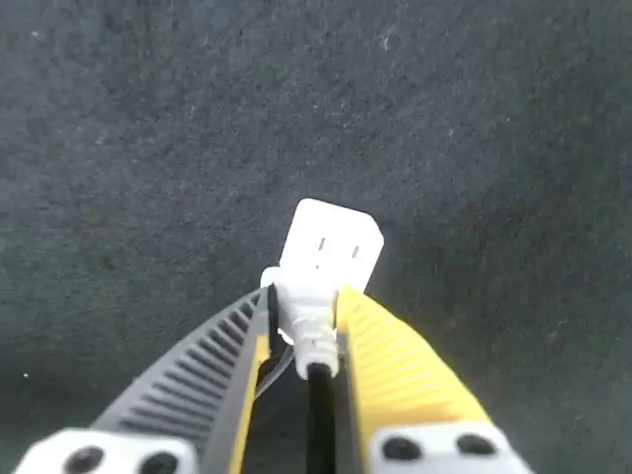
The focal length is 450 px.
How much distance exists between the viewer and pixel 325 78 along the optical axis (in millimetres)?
149

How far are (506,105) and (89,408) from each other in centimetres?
20.6

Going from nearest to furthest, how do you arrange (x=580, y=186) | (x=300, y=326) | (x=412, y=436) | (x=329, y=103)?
(x=412, y=436), (x=300, y=326), (x=329, y=103), (x=580, y=186)

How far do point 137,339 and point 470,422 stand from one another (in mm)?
142

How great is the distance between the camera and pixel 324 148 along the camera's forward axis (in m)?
0.158

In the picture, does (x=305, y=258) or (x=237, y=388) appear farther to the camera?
(x=305, y=258)

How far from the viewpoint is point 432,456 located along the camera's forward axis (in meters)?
0.072

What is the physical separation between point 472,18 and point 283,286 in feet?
0.346

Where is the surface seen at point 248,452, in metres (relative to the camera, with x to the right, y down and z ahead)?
(-0.027, 0.104, 0.213)

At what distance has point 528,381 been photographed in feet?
0.689

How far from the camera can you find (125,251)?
0.167 m

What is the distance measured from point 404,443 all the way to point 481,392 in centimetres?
15.4

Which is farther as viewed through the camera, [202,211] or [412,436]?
[202,211]

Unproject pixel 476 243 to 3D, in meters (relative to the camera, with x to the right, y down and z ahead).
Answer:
(0.067, 0.004, 0.178)

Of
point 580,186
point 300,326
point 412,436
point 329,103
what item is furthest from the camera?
point 580,186

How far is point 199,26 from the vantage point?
0.457ft

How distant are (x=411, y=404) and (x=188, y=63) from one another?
118 millimetres

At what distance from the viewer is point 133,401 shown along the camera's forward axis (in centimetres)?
8.5

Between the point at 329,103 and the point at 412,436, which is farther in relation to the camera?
the point at 329,103

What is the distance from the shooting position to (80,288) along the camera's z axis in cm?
17.1

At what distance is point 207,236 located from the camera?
0.549 feet

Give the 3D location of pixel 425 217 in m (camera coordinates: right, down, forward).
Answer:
(0.046, -0.006, 0.172)
